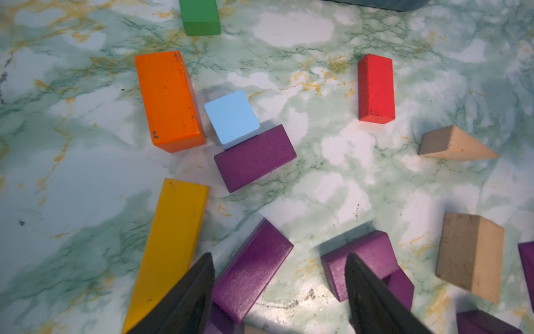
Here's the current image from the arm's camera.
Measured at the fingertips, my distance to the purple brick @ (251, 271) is 2.0 inches.
